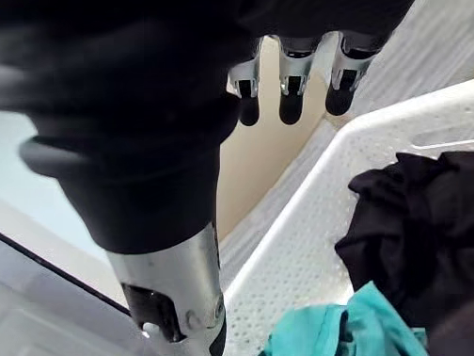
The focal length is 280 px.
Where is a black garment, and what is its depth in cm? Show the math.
Location: (449, 230)
Endpoints: (450, 153), (450, 312)
Size in pixels = 312 - 153 = 159 px
Actual size ≈ 12.2 cm
Distance = focal length × actual size / size in pixels = 280 × 12.2 / 159 = 21.5 cm
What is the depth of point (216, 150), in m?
0.07
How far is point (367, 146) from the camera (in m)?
0.31
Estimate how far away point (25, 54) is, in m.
0.04
